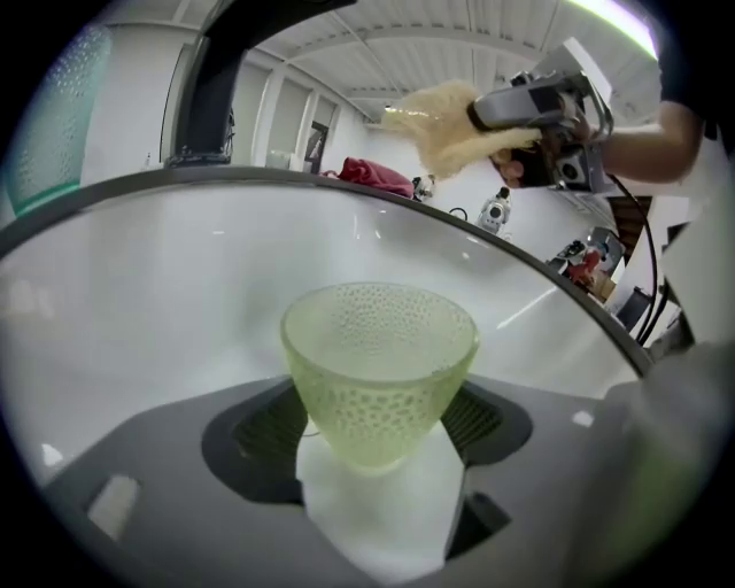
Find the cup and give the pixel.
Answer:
(378,361)

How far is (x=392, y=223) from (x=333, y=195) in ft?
0.29

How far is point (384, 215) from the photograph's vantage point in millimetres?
233

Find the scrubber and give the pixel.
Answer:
[447, 121]

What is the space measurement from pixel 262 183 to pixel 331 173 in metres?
0.20

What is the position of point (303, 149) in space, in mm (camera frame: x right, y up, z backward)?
(-1463, 3072, -2959)

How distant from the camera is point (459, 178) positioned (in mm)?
3286

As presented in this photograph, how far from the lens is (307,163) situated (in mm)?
3488

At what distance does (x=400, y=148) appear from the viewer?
12.237 ft

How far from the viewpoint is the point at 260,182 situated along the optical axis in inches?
4.49

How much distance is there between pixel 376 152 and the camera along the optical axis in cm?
401.4

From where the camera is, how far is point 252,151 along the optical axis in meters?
2.15

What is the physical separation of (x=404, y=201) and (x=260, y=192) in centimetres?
19.0

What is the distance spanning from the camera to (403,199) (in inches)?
9.20

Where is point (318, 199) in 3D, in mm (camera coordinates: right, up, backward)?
(-59, 103, -173)
